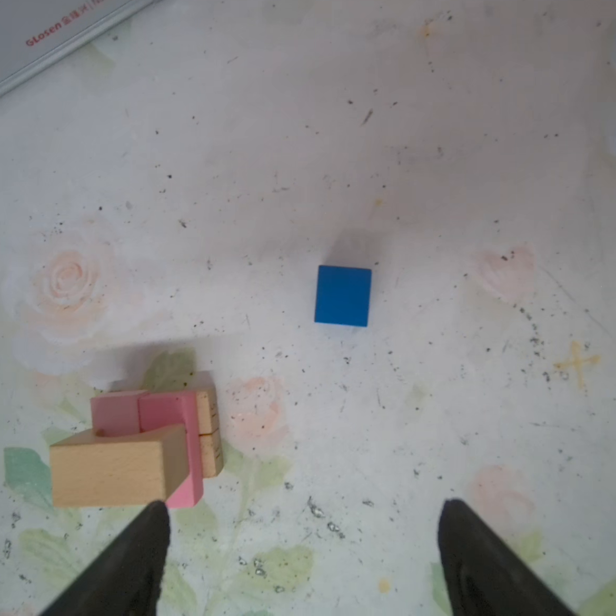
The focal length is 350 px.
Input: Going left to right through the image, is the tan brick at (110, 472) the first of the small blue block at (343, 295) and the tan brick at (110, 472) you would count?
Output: yes
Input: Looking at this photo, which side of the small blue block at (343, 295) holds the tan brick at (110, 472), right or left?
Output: left
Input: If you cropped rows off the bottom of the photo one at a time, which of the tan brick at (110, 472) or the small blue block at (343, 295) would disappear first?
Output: the tan brick
